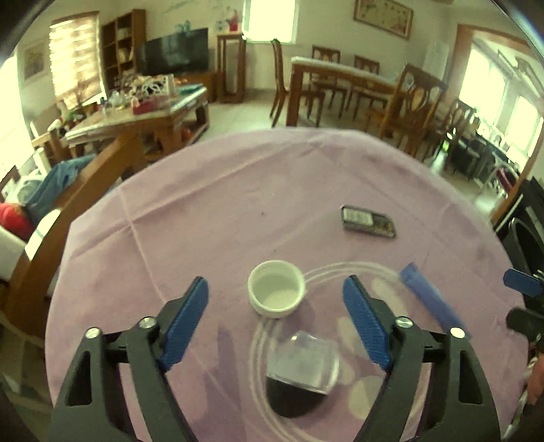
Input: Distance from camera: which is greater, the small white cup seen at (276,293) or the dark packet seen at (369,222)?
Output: the dark packet
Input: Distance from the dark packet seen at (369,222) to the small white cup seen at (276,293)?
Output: 5 in
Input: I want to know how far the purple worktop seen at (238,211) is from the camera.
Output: 8 in
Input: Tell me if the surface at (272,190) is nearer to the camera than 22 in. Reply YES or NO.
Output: YES
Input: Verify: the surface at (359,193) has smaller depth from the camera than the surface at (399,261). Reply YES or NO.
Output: NO
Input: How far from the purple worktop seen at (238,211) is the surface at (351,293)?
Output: 6 in
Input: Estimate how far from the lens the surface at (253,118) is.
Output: 83 in
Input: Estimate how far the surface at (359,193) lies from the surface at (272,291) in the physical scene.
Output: 7 in
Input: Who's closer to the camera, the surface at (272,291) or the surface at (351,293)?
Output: the surface at (351,293)
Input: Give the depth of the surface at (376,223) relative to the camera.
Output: 8 in
